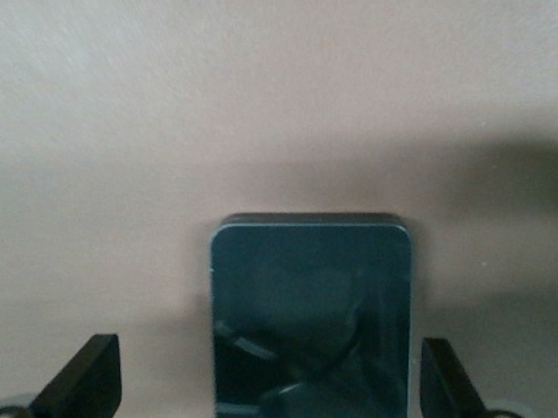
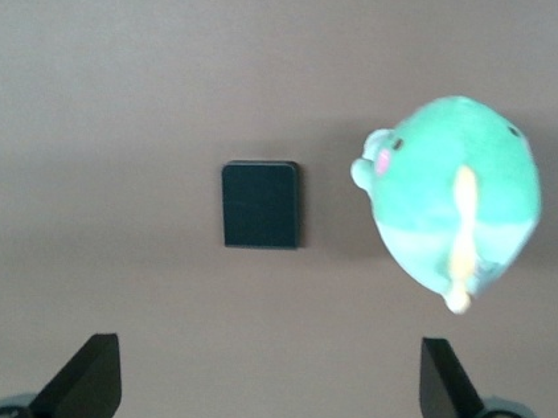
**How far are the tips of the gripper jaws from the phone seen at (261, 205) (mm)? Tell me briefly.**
Close to 325mm.

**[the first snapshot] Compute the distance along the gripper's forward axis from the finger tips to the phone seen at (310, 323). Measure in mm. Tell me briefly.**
23mm.

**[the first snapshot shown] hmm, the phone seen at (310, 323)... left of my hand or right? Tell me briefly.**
Confirmed: right.

